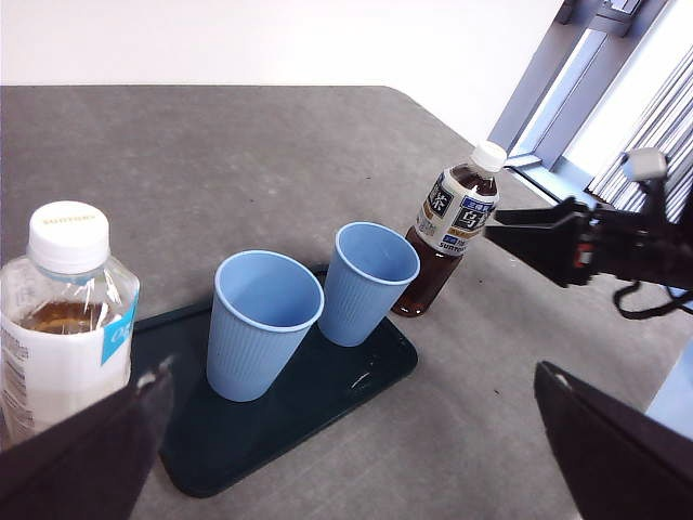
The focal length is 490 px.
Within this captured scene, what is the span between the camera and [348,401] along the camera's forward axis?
451 millimetres

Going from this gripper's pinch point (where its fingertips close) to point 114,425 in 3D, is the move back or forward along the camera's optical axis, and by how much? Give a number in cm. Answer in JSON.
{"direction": "back", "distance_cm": 2.6}

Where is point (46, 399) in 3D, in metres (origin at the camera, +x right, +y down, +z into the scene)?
(-0.151, 0.068, 0.242)

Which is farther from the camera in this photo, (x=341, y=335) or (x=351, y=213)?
(x=351, y=213)

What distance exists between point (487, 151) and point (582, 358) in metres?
0.330

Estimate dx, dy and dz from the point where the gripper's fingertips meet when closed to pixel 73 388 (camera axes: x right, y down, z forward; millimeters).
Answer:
(-138, 33, 117)

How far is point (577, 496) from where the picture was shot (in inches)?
4.06

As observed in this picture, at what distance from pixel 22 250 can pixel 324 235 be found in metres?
0.322

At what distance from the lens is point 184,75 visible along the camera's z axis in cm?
79.4

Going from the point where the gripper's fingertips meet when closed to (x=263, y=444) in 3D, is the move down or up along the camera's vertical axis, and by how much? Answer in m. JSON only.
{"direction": "down", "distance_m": 0.117}

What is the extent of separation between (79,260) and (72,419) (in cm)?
13.6

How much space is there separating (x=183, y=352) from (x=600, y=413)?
39.4 cm

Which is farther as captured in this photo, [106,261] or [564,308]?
[564,308]

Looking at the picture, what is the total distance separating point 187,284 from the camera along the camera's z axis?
1.623ft

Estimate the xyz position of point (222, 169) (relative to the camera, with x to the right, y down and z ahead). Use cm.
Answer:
(-17.9, -12.3, 66.5)

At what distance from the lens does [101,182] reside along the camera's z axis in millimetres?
560

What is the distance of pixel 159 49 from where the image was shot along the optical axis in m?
0.739

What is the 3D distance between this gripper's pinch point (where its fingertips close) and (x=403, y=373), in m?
0.388

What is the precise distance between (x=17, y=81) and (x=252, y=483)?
0.606 m

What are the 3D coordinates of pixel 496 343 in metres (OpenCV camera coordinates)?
(0.170, 0.100, 0.593)

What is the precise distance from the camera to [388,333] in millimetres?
536

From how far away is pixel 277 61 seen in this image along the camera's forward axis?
35.33 inches

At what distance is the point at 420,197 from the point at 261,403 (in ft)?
1.576

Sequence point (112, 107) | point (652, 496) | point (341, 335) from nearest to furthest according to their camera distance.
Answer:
1. point (652, 496)
2. point (341, 335)
3. point (112, 107)

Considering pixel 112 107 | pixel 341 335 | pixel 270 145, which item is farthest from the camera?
pixel 270 145

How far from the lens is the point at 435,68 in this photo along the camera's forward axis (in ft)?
4.008

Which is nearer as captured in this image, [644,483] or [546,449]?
[644,483]
